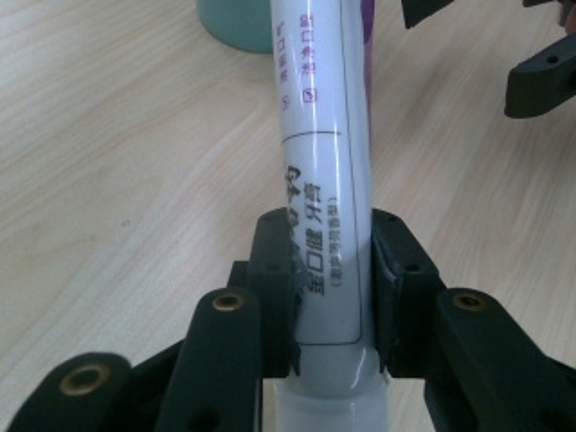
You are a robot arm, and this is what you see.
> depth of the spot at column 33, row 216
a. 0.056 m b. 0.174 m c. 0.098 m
b.
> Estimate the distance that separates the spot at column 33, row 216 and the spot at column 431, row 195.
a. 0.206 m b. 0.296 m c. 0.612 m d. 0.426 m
a.
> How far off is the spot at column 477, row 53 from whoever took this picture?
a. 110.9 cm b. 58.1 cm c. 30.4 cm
c.
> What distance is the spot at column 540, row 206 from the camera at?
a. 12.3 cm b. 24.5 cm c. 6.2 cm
b.
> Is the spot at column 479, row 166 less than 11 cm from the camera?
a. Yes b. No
b.
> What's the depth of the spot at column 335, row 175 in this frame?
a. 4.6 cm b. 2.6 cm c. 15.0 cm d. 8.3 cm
d.
